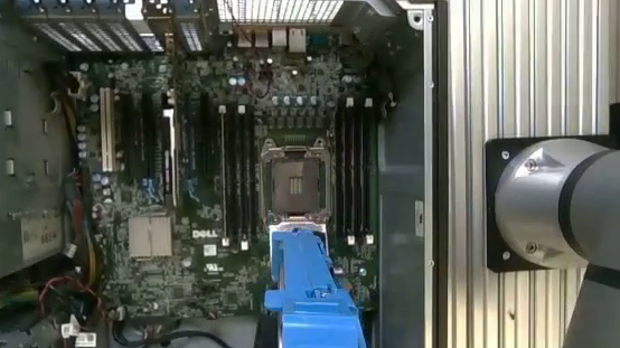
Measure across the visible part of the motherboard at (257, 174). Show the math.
Actual size ≈ 30.9 cm
Edges: (90, 183), (376, 169)
Size in the image = √((376 − 90)² + (183 − 169)²) = 286 px
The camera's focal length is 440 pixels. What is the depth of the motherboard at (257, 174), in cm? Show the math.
Depth = focal length × actual size ÷ size in the image = 440 × 30.9 ÷ 286 = 47.5 cm
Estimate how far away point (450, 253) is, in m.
0.53
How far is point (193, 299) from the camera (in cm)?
48.2
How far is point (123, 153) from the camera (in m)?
0.46
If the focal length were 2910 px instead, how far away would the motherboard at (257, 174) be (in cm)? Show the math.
Depth = focal length × actual size ÷ size in the image = 2910 × 30.9 ÷ 286 = 314.4 cm
